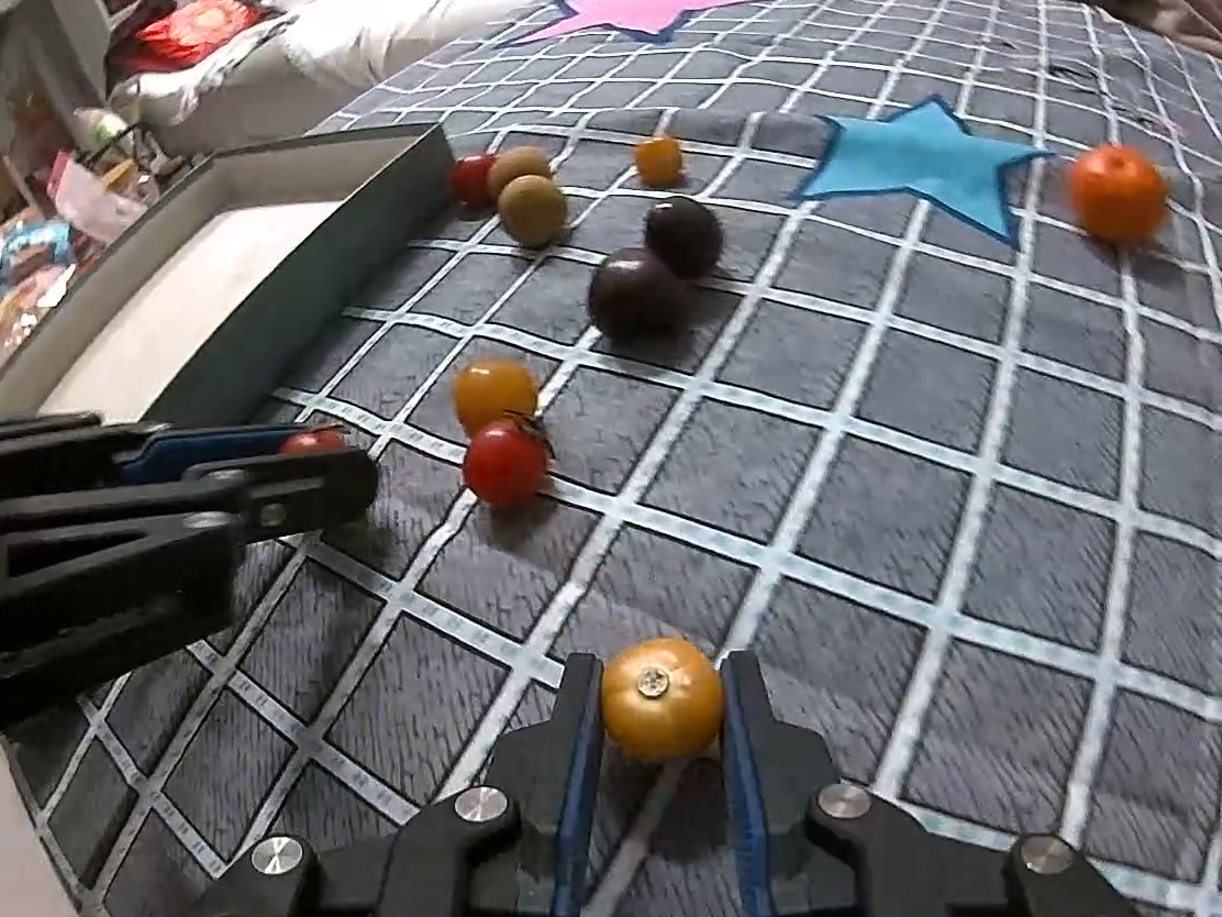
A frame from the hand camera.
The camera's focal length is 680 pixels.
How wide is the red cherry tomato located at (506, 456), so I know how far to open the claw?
1.9 cm
